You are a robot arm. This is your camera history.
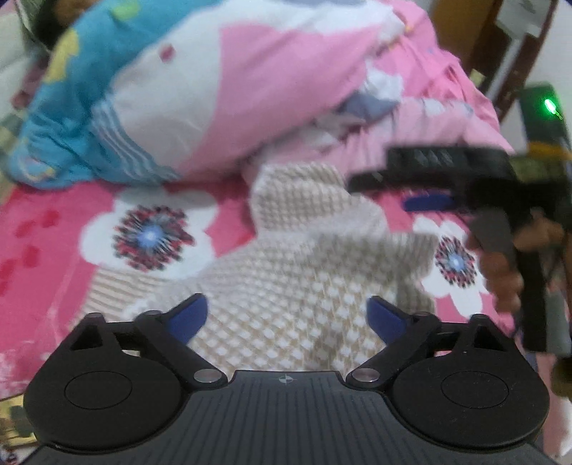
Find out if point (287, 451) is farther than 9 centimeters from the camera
No
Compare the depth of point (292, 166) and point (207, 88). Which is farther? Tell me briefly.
Point (292, 166).
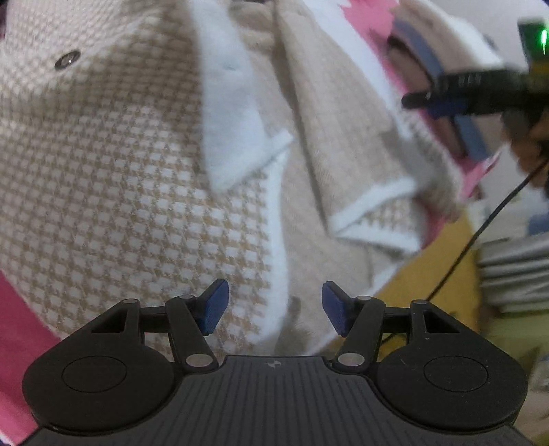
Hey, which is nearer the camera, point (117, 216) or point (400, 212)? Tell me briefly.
Point (117, 216), it seems.
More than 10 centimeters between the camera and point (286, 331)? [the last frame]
Yes
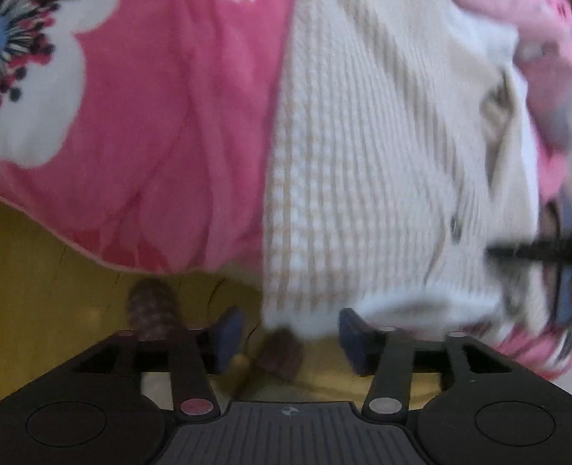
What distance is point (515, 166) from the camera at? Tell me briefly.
It's about 35.6 centimeters away.
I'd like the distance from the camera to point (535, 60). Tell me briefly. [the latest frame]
I'd estimate 53.9 centimeters.
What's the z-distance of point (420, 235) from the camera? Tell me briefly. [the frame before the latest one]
About 23.4 centimeters from the camera.
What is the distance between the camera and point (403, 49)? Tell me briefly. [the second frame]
I'd say 30.7 centimeters.
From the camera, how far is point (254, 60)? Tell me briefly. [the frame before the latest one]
It's roughly 20.5 centimeters from the lens.
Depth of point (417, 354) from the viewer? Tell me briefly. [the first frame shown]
Looks like 7.1 centimeters.
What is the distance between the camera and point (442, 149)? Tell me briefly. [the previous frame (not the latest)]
Maybe 27.5 centimeters.
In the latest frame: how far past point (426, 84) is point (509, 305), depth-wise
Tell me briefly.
Depth difference is 5.2 centimeters.
